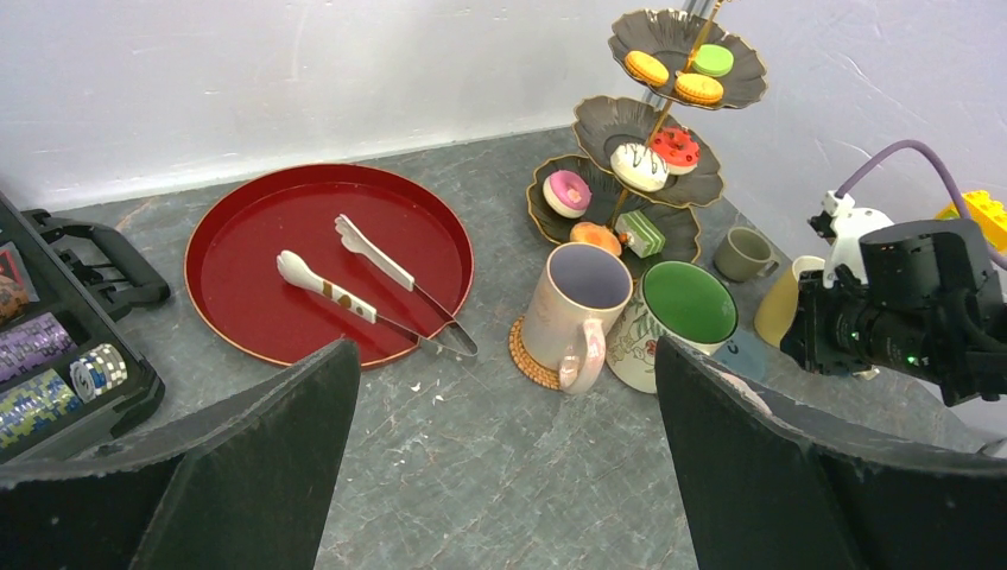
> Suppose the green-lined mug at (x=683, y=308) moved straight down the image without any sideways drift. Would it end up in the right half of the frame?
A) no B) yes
B) yes
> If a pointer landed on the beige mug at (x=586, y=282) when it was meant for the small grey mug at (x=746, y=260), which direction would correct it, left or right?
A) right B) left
A) right
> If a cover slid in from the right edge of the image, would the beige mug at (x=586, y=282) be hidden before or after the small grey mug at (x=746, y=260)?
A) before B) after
B) after
